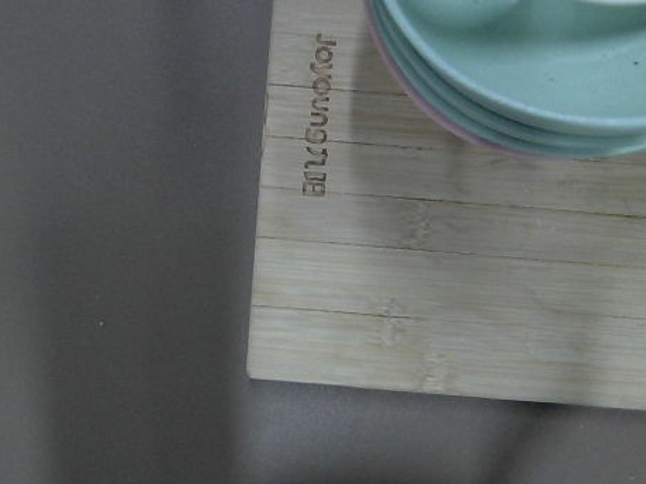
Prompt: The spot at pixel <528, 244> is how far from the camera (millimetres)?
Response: 290

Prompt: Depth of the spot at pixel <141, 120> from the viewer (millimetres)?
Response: 293

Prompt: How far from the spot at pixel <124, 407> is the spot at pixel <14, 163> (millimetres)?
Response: 125

